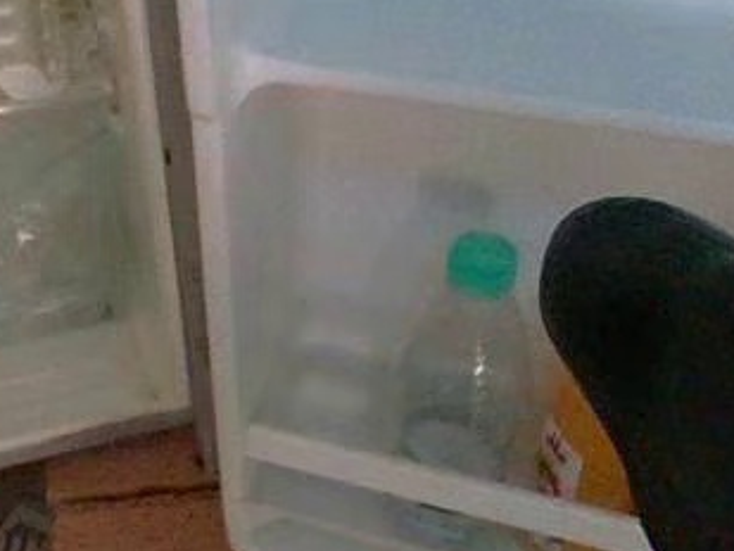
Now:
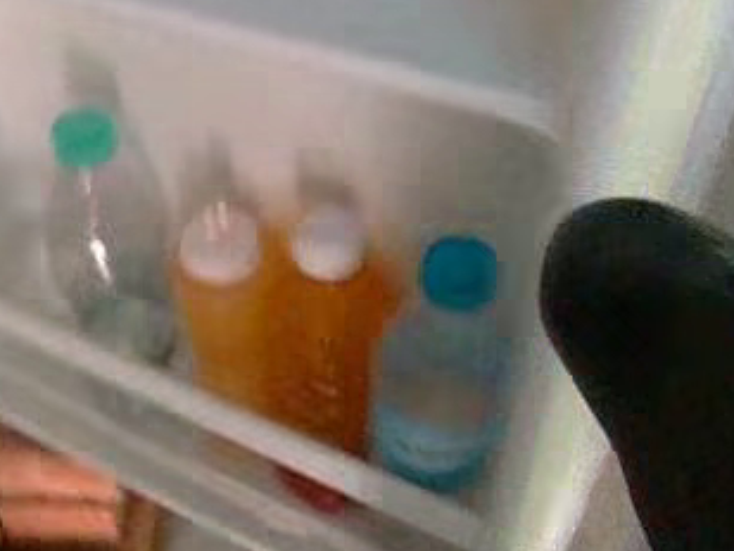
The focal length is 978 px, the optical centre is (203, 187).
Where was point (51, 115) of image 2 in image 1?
[384, 237]
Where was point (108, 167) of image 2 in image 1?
[508, 291]
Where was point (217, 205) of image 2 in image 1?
hidden
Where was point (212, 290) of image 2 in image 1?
hidden
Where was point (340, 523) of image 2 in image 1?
out of view
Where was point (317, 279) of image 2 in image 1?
out of view
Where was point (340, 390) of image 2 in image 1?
out of view
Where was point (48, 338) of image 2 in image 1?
[424, 484]
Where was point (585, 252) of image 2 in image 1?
on the gripper
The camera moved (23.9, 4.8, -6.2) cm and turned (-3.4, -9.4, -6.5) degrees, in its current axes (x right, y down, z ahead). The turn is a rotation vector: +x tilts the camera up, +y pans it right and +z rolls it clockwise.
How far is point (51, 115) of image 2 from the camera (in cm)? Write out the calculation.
In image 1: (384, 237)
Lens distortion: small
Corrected for the turn = (384, 237) rotated by (3.4, 9.4, 6.5) degrees = (552, 210)
Parallax in x = 552 − 51 = 501 px
Pixels from centre = 552 − 203 = 349 px
Depth = (focal length × move right − pixels from centre × move ahead) ÷ parallax = (978 × 23.9 − 349 × (-6.2)) ÷ 501 = (23374.2 − (-2163.8)) ÷ 501 = 25538 ÷ 501 = 51.0 cm
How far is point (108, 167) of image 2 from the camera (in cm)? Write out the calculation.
In image 1: (508, 291)
Lens distortion: small
Corrected for the turn = (508, 291) rotated by (3.4, 9.4, 6.5) degrees = (681, 283)
Parallax in x = 681 − 108 = 573 px
Pixels from centre = 681 − 203 = 478 px
Depth = (focal length × move right − pixels from centre × move ahead) ÷ parallax = (978 × 23.9 − 478 × (-6.2)) ÷ 573 = (23374.2 − (-2963.6)) ÷ 573 = 26337.8 ÷ 573 = 46.0 cm
